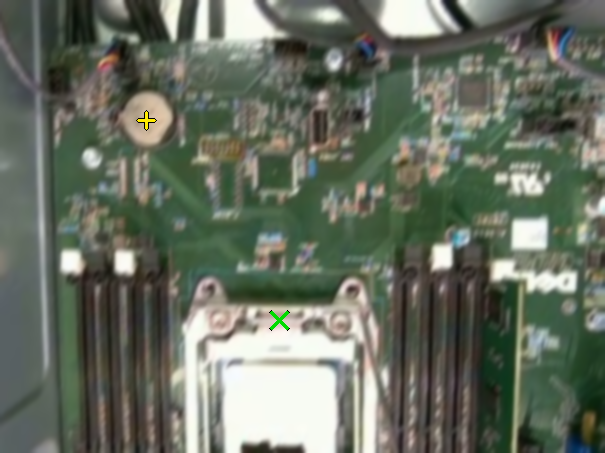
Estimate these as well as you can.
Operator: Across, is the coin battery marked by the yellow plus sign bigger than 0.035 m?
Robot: no
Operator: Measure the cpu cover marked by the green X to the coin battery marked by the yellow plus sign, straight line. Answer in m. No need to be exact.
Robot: around 0.09 m
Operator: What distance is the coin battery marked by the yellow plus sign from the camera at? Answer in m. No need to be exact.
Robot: around 0.21 m
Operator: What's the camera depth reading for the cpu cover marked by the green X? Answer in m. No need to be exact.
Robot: around 0.21 m
